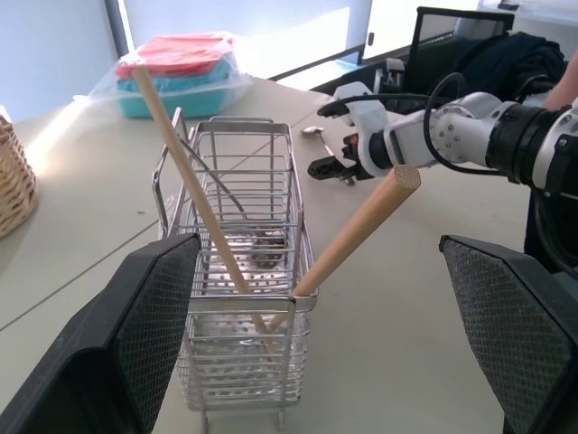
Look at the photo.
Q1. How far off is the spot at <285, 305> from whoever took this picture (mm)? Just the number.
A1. 170

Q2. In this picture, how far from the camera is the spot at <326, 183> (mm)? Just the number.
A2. 487

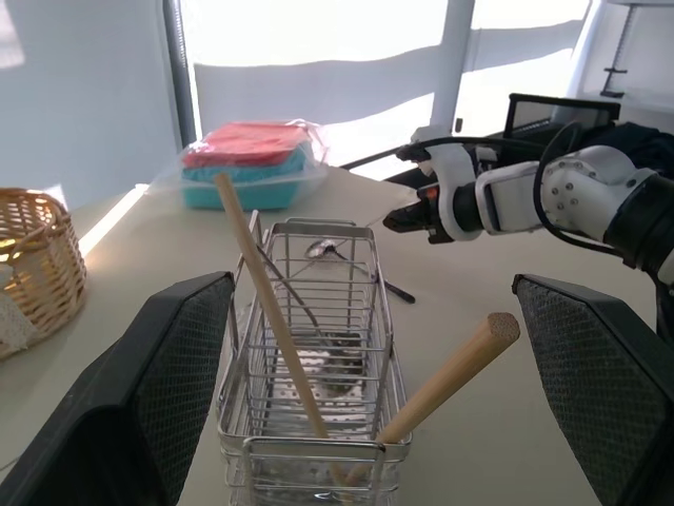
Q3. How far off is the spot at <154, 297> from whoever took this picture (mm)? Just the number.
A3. 77

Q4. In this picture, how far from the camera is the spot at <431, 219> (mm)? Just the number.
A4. 419

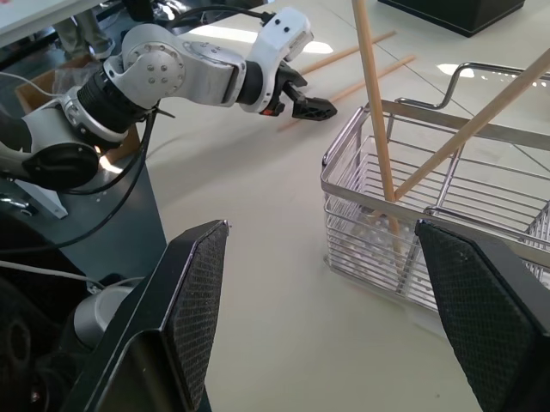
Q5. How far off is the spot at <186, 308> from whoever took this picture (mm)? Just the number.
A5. 66

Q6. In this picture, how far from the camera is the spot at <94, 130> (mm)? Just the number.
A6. 337

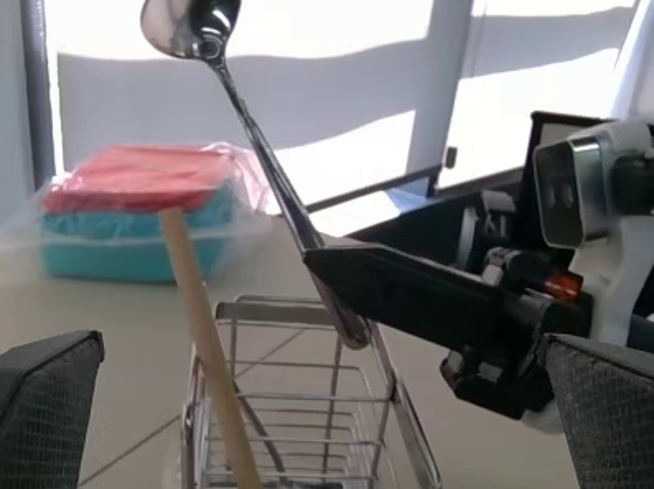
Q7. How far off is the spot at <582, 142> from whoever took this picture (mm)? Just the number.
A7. 248

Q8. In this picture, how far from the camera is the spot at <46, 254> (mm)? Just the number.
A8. 613

